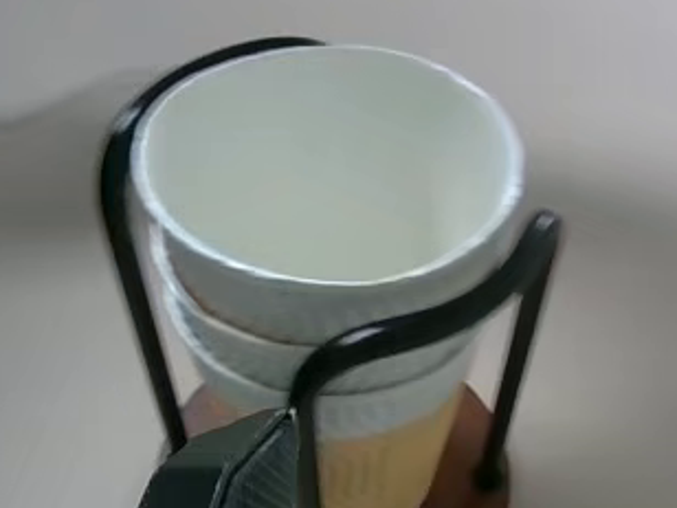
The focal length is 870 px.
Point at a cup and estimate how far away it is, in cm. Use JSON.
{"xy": [330, 190], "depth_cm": 19.9}
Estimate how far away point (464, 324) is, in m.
0.16
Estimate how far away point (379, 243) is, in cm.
20.5
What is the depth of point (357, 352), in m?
0.15
